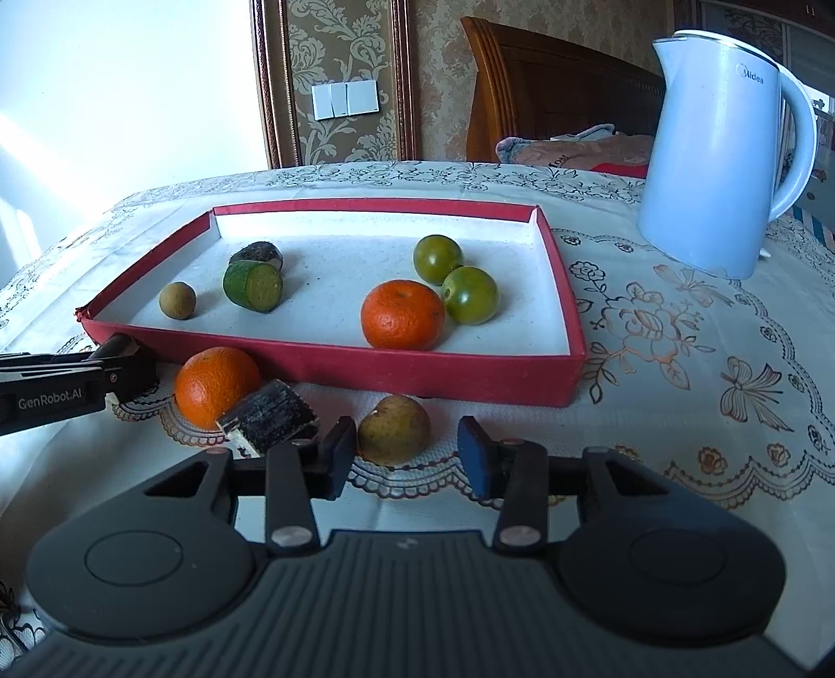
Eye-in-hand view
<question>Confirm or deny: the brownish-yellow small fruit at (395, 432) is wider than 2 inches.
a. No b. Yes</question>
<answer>a</answer>
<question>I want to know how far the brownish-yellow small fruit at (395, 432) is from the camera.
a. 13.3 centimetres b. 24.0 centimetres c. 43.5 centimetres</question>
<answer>a</answer>
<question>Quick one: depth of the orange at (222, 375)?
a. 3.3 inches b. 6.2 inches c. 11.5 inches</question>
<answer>b</answer>
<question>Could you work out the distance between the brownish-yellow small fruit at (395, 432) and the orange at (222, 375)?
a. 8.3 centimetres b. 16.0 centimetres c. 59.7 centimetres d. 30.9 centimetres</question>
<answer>a</answer>
